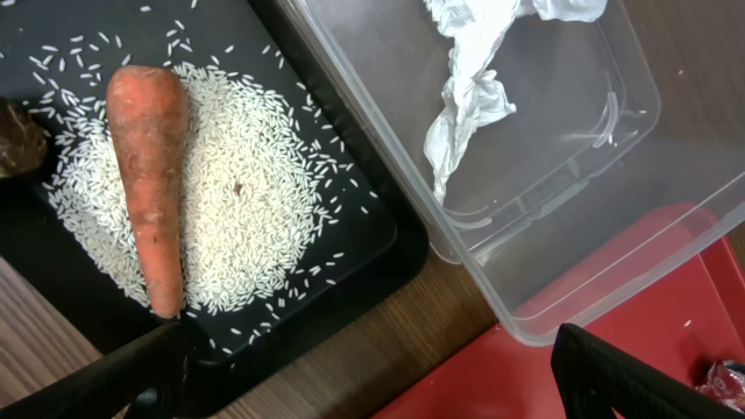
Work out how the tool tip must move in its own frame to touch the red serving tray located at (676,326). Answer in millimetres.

252 millimetres to the right, then 150 millimetres down, then 165 millimetres forward

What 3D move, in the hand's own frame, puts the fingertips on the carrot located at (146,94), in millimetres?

111 millimetres to the left, then 42 millimetres up, then 119 millimetres forward

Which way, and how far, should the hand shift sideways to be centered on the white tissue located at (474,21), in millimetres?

55 millimetres to the right

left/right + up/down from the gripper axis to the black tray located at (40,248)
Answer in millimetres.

191 millimetres to the left, then 43 millimetres down

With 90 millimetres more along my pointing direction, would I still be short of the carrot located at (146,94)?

Yes

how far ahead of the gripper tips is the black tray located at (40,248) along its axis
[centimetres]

11.2 centimetres

